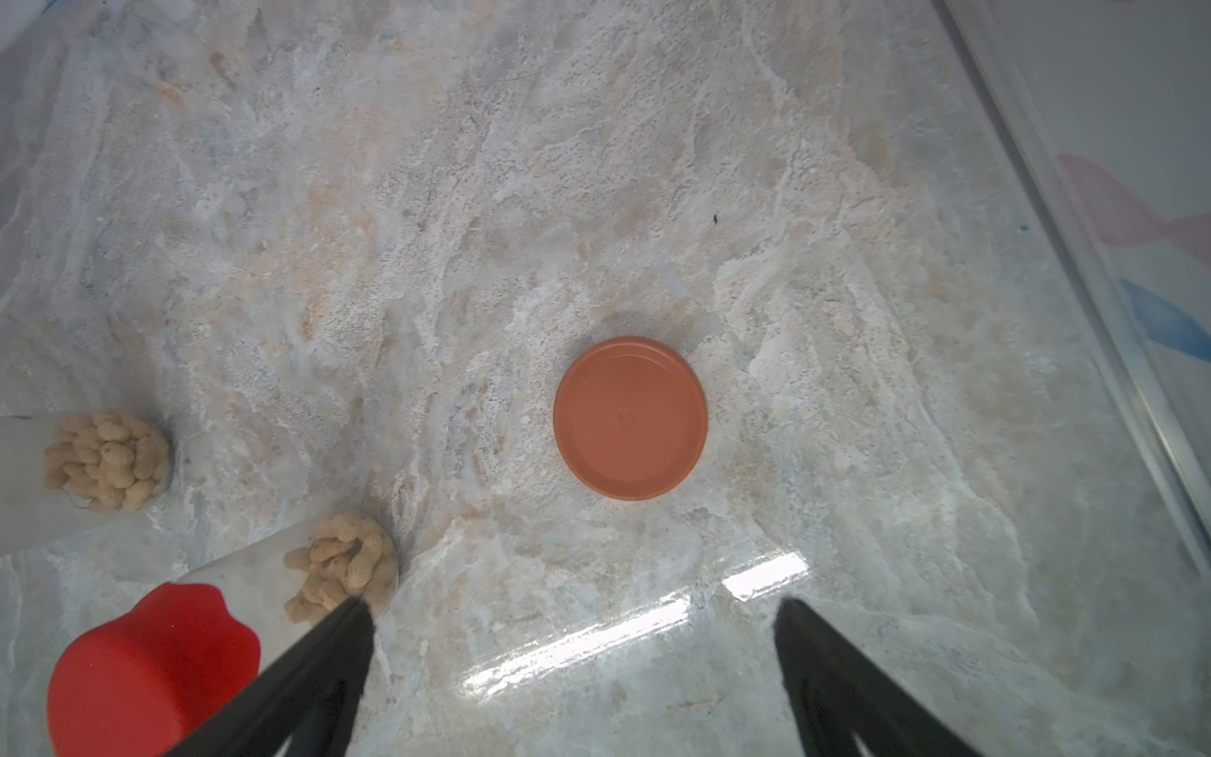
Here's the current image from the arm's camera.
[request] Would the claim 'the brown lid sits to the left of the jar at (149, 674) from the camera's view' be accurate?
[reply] no
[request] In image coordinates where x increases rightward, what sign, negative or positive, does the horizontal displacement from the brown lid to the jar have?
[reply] negative
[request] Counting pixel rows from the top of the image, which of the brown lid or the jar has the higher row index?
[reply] the jar
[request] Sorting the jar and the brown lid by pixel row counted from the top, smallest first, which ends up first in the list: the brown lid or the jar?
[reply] the brown lid
